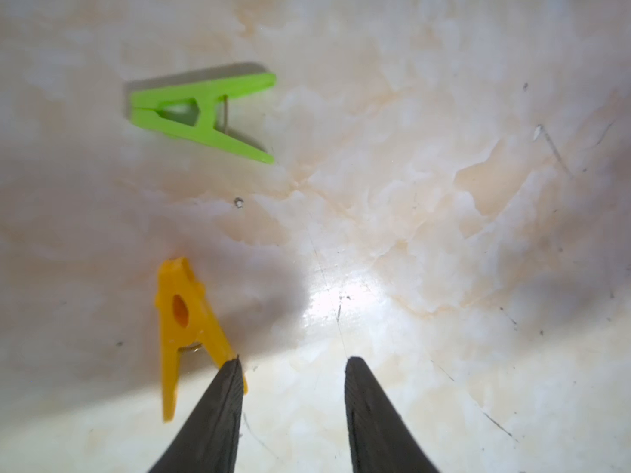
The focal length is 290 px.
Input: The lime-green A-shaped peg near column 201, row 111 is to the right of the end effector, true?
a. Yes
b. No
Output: b
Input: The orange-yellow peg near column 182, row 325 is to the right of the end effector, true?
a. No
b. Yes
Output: a
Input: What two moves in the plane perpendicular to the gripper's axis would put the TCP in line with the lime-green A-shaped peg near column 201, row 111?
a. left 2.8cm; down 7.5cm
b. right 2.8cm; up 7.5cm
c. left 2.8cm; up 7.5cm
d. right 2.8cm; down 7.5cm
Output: c
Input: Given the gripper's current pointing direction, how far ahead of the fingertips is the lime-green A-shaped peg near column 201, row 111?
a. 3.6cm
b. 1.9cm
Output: a
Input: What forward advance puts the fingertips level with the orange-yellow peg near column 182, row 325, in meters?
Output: 0.009m
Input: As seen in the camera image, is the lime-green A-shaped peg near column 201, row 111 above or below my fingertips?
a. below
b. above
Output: b
